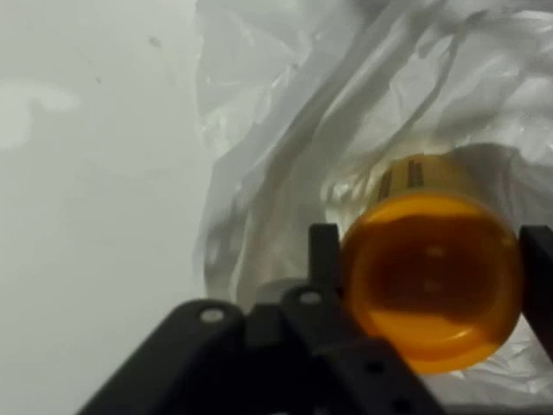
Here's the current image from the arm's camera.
sensor-to-point (159, 347) distance ... 11 centimetres
real distance point (42, 151) to point (159, 347) ... 17 centimetres
point (297, 268) distance from lens ... 23 centimetres
measured distance point (483, 330) to point (297, 268) ... 8 centimetres
point (331, 330) / point (55, 159) distance ... 18 centimetres
larger camera distance point (55, 159) or point (483, 330) ... point (55, 159)
